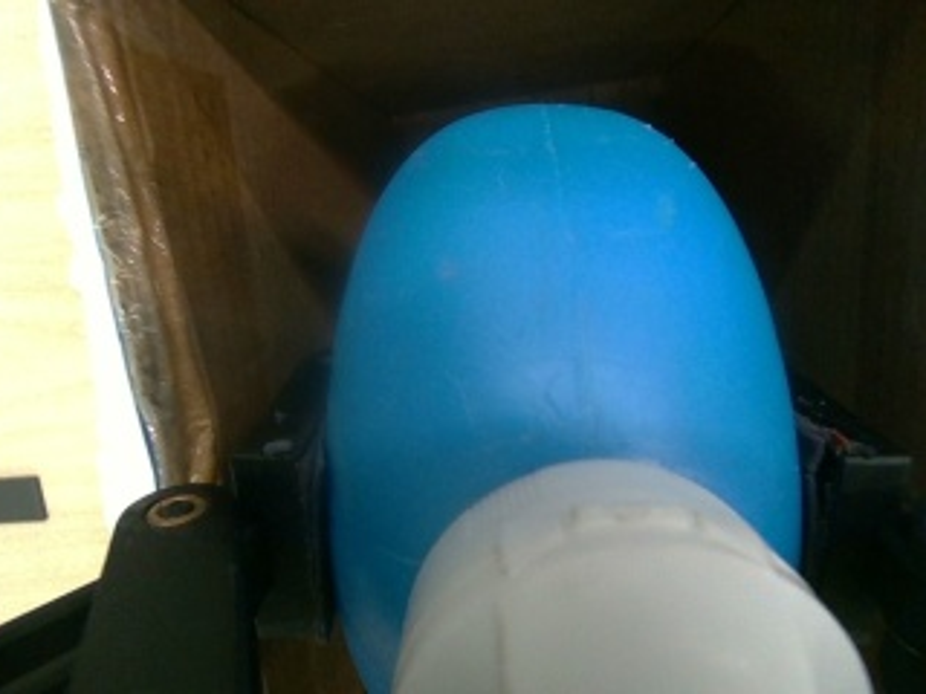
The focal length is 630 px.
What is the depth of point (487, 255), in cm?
7.3
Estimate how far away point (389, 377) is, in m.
0.07
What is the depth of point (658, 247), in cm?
7.4
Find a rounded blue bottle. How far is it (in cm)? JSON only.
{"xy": [557, 336], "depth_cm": 7.1}
